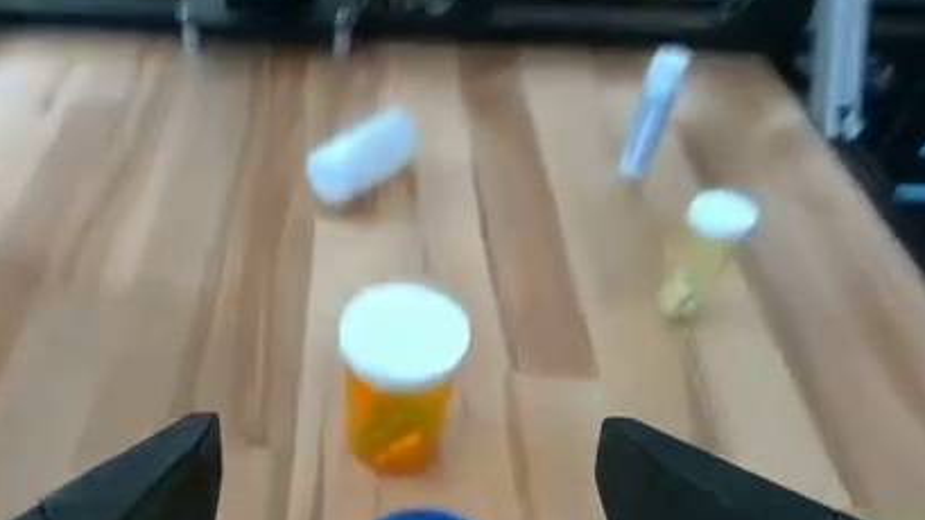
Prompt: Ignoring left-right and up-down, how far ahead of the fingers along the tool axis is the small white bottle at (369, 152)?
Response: 31.2 cm

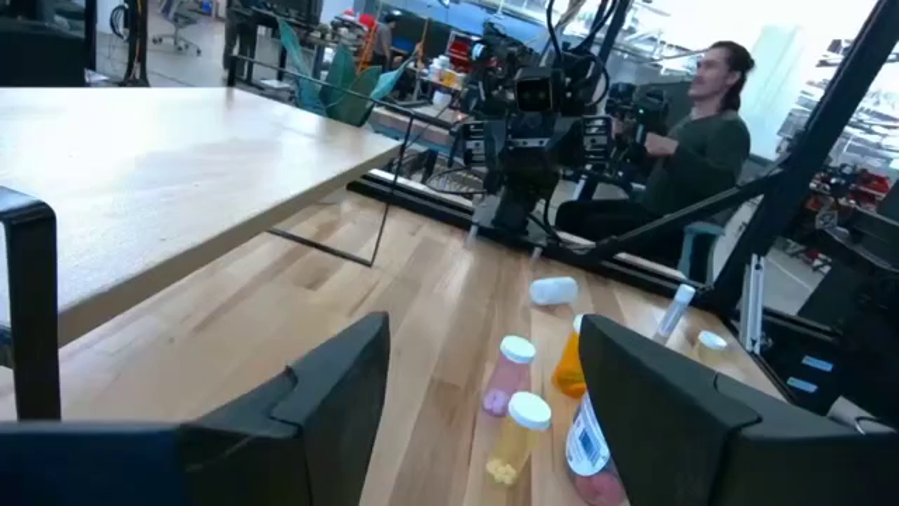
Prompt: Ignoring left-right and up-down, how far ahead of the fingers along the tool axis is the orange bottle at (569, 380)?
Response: 25.8 cm

